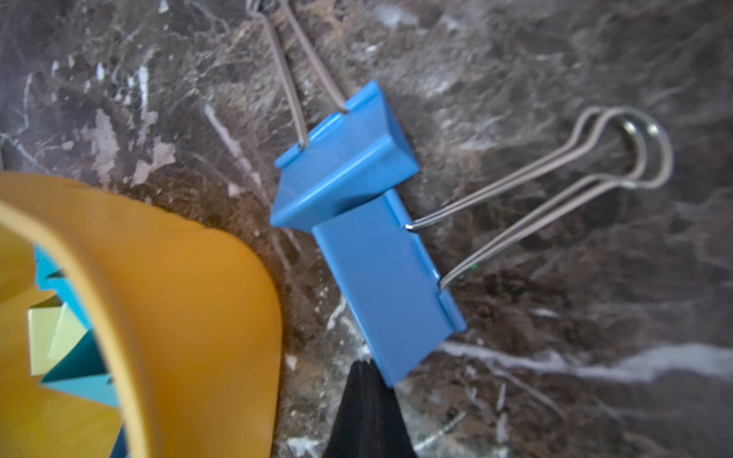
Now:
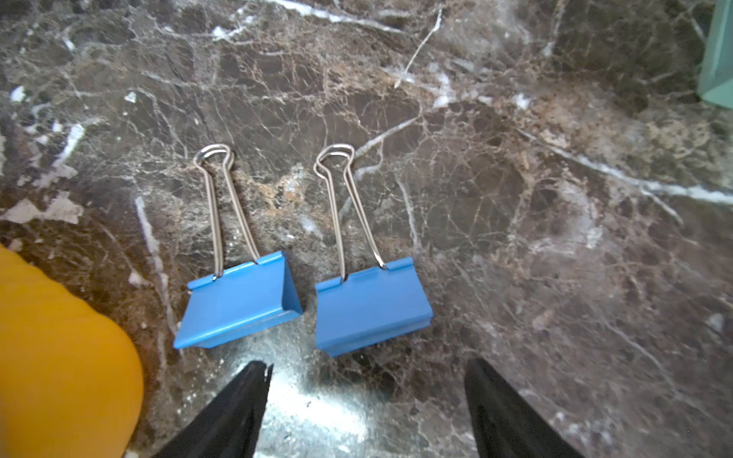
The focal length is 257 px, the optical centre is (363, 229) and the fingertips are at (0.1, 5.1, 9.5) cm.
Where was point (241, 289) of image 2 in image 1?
[335, 147]
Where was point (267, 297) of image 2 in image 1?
[368, 138]
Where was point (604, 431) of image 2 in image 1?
out of view
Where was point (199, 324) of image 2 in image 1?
[297, 189]
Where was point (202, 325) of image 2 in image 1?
[300, 188]
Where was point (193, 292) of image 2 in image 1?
[283, 171]
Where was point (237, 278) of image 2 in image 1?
[326, 139]
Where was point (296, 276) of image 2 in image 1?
[396, 99]
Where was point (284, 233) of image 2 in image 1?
[362, 48]
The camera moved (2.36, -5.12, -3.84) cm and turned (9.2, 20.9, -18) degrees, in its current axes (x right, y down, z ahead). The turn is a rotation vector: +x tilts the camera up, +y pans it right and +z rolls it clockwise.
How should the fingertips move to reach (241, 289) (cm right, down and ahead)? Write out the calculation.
Same point in image 1: (335, 147)
Lens distortion: small
With the camera's turn undone = (335, 147) rotated by (-9.2, -20.9, 18) degrees = (260, 165)
Shift in y = 165 - 289 = -124 px
Pixels from centre = 165 - 229 = -64 px
Depth = (focal length * move down - pixels from centre * move ahead) / shift = (257 * (-5.12) - (-64) * (-3.84)) / (-124) = (-1315.84 - 245.76) / (-124) = -1561.6 / (-124) = 12.6 cm
Right of the camera ~ -6.0 cm
Down from the camera ~ 2.8 cm
From the fingertips = (right, down, depth) - fingertips = (-6.0, 2.8, 12.6) - (0.1, 5.1, 9.5) = (-6.1, -2.3, 3.1) cm
If I closed now, would that point be between the fingertips? no
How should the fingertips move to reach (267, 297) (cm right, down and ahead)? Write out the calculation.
Same point in image 1: (368, 138)
Lens distortion: small
With the camera's turn undone = (368, 138) rotated by (-9.2, -20.9, 18) degrees = (296, 170)
Shift in y = 170 - 297 = -127 px
Pixels from centre = 170 - 229 = -59 px
Depth = (focal length * move down - pixels from centre * move ahead) / shift = (257 * (-5.12) - (-59) * (-3.84)) / (-127) = (-1315.84 - 226.56) / (-127) = -1542.4 / (-127) = 12.1 cm
Right of the camera ~ -4.6 cm
Down from the camera ~ 3.0 cm
From the fingertips = (right, down, depth) - fingertips = (-4.6, 3.0, 12.1) - (0.1, 5.1, 9.5) = (-4.7, -2.1, 2.6) cm
If I closed now, would that point be between the fingertips? no
